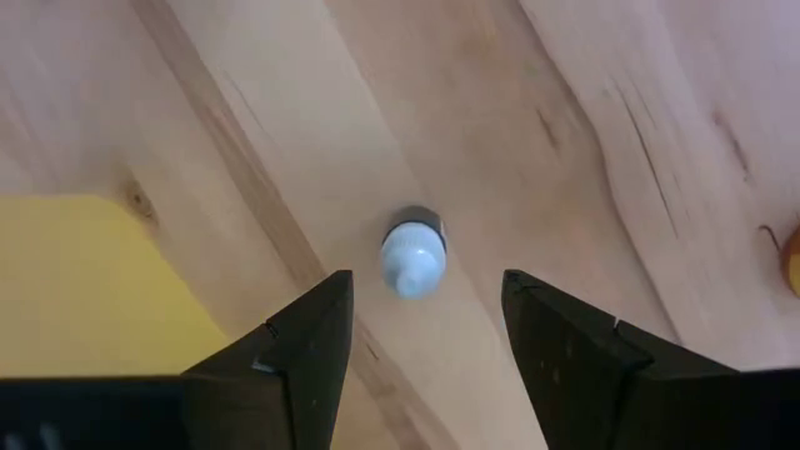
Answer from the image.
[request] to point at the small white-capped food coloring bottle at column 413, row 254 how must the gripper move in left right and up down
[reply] 0.7cm left / 1.5cm up
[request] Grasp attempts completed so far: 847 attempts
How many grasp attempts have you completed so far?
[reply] I have completed 847 grasp attempts so far.
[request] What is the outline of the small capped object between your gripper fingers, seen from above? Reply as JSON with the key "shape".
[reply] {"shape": "round"}
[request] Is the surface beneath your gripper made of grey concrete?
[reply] No, it looks like wood.
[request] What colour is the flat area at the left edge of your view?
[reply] It is yellow.
